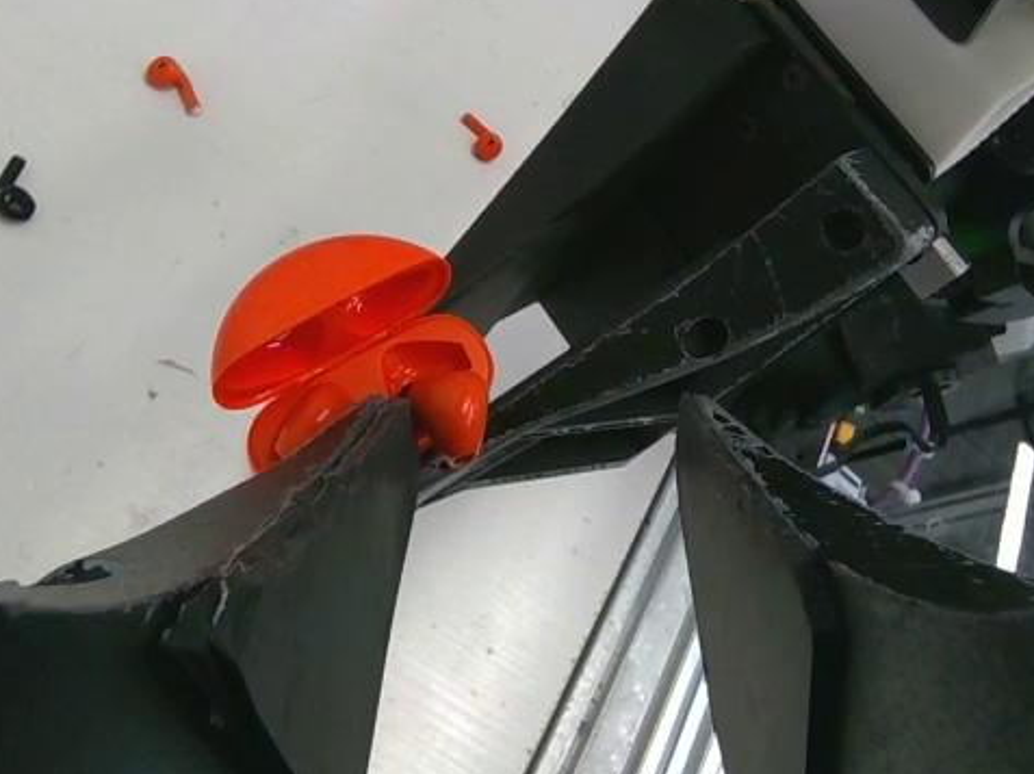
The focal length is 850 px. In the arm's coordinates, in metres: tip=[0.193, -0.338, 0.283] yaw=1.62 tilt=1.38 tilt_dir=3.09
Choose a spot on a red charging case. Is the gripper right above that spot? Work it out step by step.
Red charging case: at (326, 332)
Spot straight below the gripper: (485, 451)
Error right in the picture: about -0.036 m
Error up in the picture: about 0.013 m
Picture right, in the arm's axes = (cos(yaw), sin(yaw)) = (cos(1.62), sin(1.62)) = (-0.049, 0.999)
Picture up, in the arm's axes = (-sin(yaw), cos(yaw)) = (-0.999, -0.049)
Move = error right * picture right + error up * picture up = -0.036 * (-0.049, 0.999) + 0.013 * (-0.999, -0.049) = (-0.011, -0.037) m
Goal = tip + move = (0.193, -0.338) + (-0.011, -0.037) = (0.182, -0.375) m
Length of the move = sqrt((-0.011)^2 + (-0.037)^2) = 0.039 m
Lined up (within 0.02 m)? 0.039 >= 0.02, so no
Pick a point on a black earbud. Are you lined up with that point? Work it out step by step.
Black earbud: at (11, 202)
Spot straight below the gripper: (485, 451)
Error right in the picture: about -0.140 m
Error up in the picture: about 0.156 m
Picture right, in the arm's axes = (cos(yaw), sin(yaw)) = (cos(1.62), sin(1.62)) = (-0.049, 0.999)
Picture up, in the arm's axes = (-sin(yaw), cos(yaw)) = (-0.999, -0.049)
Move = error right * picture right + error up * picture up = -0.140 * (-0.049, 0.999) + 0.156 * (-0.999, -0.049) = (-0.149, -0.148) m
Goal = tip + move = (0.193, -0.338) + (-0.149, -0.148) = (0.044, -0.486) m
Length of the move = sqrt((-0.149)^2 + (-0.148)^2) = 0.210 m
Lined up (within 0.02 m)? 0.210 >= 0.02, so no
